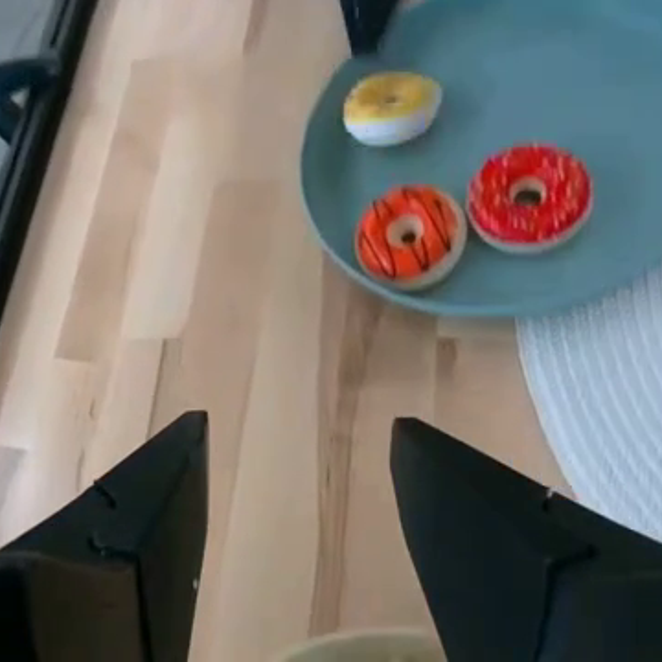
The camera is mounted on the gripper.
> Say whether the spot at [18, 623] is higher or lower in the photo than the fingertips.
lower
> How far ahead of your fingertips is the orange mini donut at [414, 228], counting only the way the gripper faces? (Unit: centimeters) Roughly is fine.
17 cm
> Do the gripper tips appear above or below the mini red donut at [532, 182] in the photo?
below
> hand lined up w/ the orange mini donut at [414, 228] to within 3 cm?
no
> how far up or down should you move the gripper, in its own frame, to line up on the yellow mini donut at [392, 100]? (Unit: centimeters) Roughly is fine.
up by 7 cm
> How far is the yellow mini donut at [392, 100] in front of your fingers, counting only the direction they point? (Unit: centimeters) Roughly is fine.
22 cm
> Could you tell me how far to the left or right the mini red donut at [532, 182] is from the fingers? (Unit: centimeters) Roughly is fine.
right by 11 cm
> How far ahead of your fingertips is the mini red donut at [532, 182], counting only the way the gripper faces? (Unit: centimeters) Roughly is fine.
17 cm
